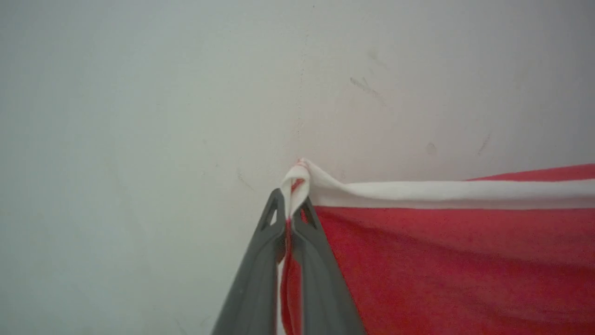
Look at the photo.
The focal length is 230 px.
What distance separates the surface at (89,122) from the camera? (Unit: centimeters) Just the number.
17.4
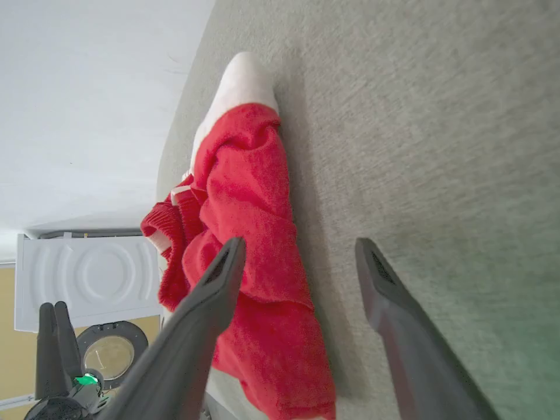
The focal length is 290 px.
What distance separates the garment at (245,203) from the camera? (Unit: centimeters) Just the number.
13.8
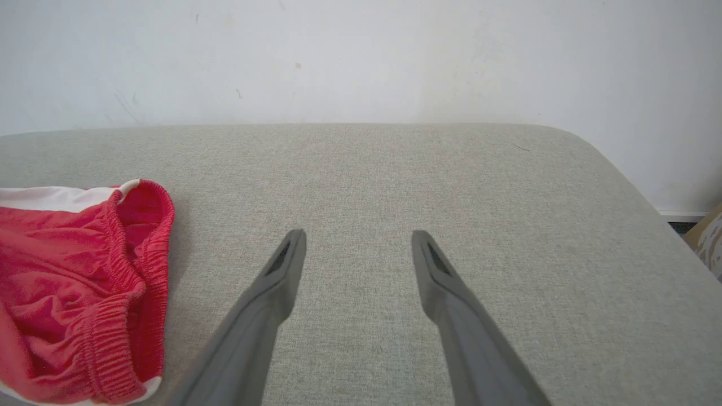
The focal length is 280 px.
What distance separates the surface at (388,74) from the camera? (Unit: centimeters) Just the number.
47.4
